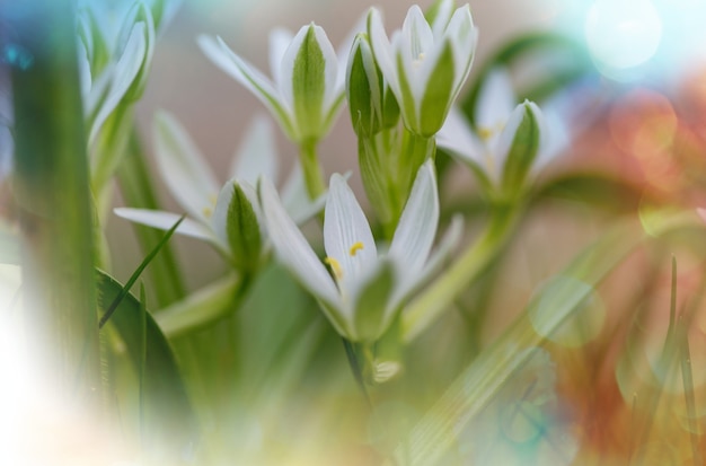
depth reading for the white flower at x=210, y=190: 0.204 m
the green stem at x=459, y=273 or the star of bethlehem flower at x=359, y=257 nearer camera: the star of bethlehem flower
the point at x=55, y=280 z distance from camera: 0.129 m
camera-to-point at x=422, y=229 distance: 0.146 m
the point at x=505, y=366 distance from viewpoint: 0.161 m
the point at x=63, y=297 distance from lens: 0.129 m
direct distance the point at x=422, y=229–the star of bethlehem flower at x=359, y=257: 0.011 m
